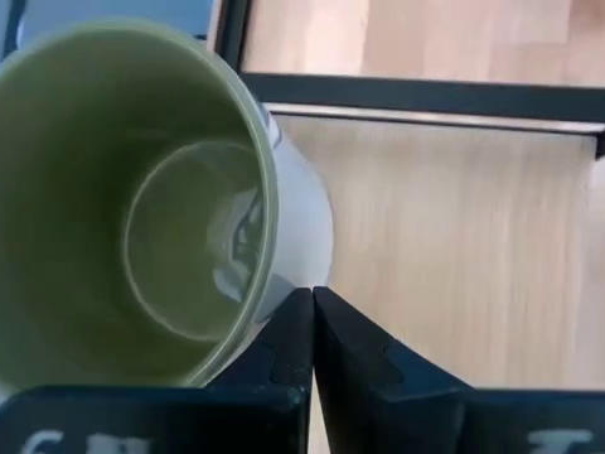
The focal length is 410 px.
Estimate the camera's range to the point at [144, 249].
About 15.6 centimetres from the camera.

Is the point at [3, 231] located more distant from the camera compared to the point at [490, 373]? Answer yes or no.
no

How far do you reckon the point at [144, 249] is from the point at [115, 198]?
They're about 2.2 centimetres apart.

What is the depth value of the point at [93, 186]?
Roughly 14.3 centimetres.

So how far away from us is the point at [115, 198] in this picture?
15.2 centimetres, roughly.

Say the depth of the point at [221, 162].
Around 15.2 centimetres.

